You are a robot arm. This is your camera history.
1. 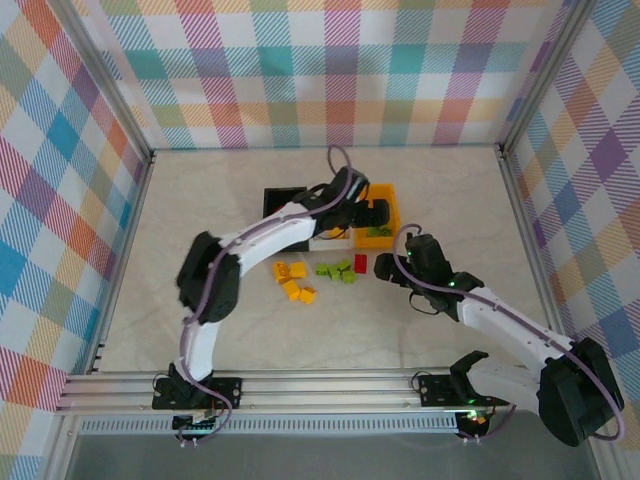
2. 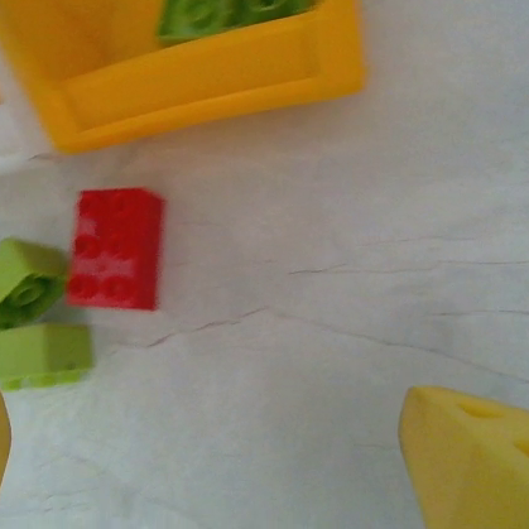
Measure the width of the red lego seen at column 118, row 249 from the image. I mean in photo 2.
Close to 1.4 inches.
